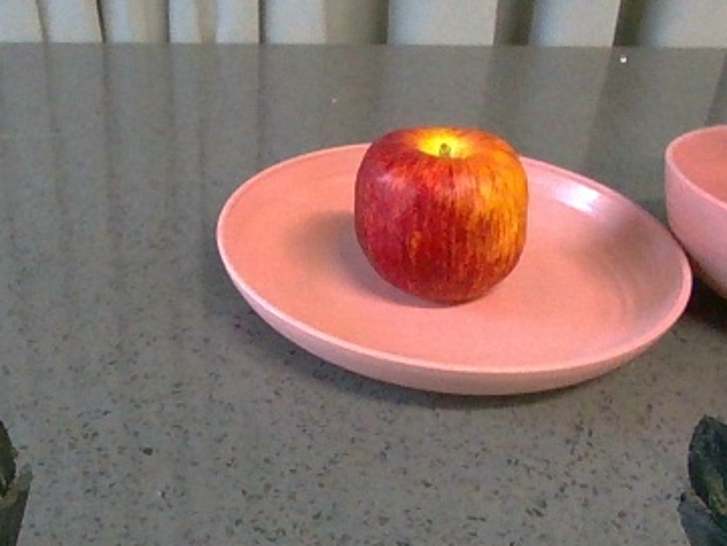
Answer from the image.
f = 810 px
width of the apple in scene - 65 mm.
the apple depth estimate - 295 mm.
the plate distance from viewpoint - 323 mm.
